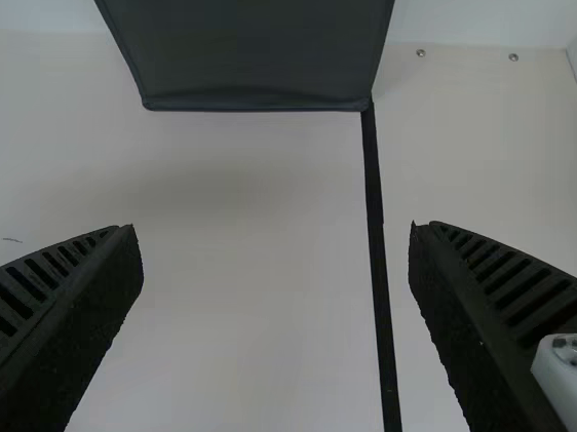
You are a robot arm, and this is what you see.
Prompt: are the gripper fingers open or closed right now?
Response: they're open, with a wide gap between them.

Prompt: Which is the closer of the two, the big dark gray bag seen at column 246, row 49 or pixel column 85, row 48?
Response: big dark gray bag seen at column 246, row 49

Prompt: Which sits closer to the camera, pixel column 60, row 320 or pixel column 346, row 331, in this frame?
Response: pixel column 60, row 320

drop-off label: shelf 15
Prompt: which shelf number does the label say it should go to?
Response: shelf 15

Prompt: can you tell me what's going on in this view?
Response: the gripper is over a mostly bare white surface with a black strip running down it. a dark gray object with a tapered shape is partly in view at the top. there are also two small screw-like dots near the top right.

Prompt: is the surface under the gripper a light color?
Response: yes, it's white

